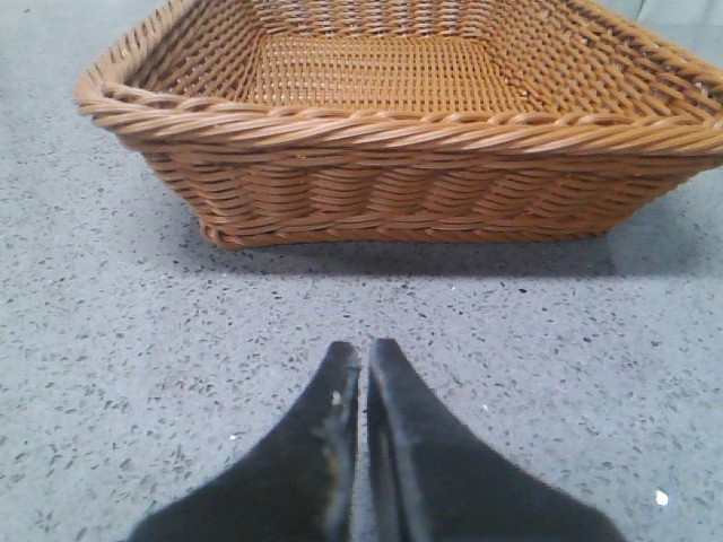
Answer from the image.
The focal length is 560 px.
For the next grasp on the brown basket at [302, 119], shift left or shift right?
left
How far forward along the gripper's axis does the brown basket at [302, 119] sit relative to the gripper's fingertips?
7.5 cm
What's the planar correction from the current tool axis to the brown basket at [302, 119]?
left: 1.7 cm, up: 4.9 cm
